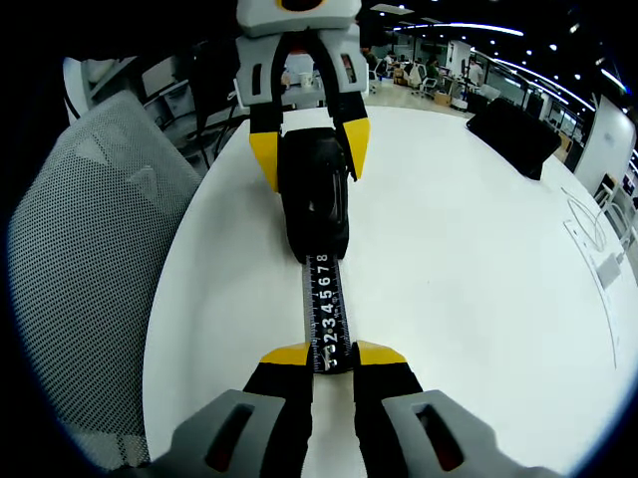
What's the tape measure at pixel (326, 318)'s width, in meters?
0.025 metres
Guess how far the tape measure at pixel (326, 318) is from the lens.
A: 0.085 metres
B: 0.129 metres
B
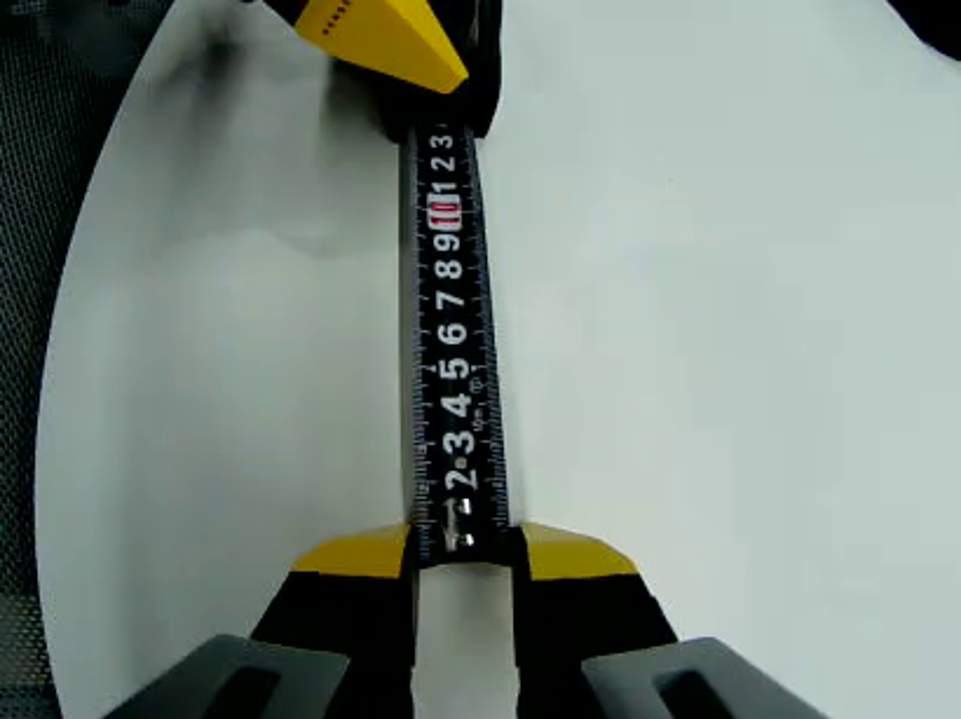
Guess how far the tape measure at pixel (460, 490) is from the lens.
A: 0.020 metres
B: 0.065 metres
C: 0.036 metres
D: 0.116 metres
D
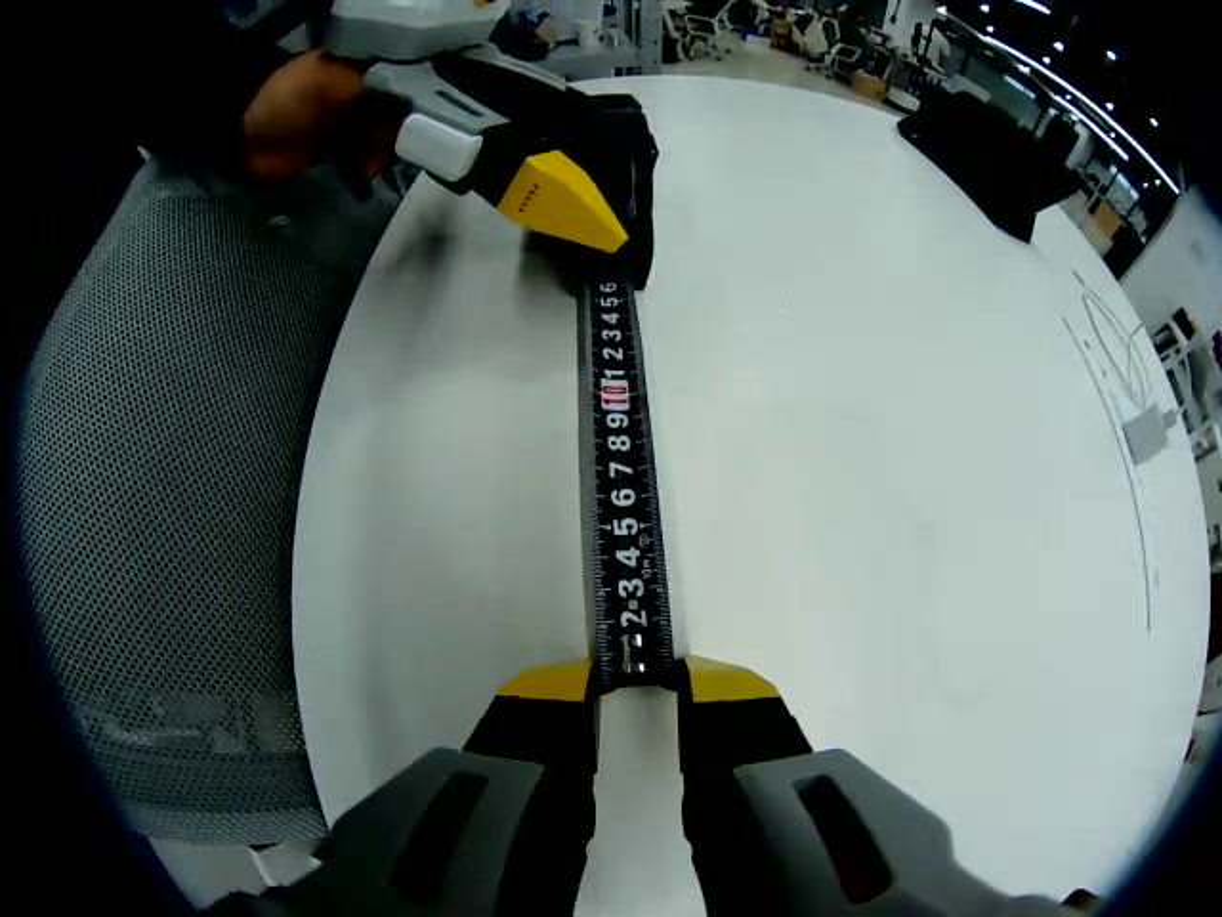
Guess how far the black tape measure at pixel (625, 554) is from the lens.
A: 0.124 metres
B: 0.449 metres
C: 0.236 metres
A
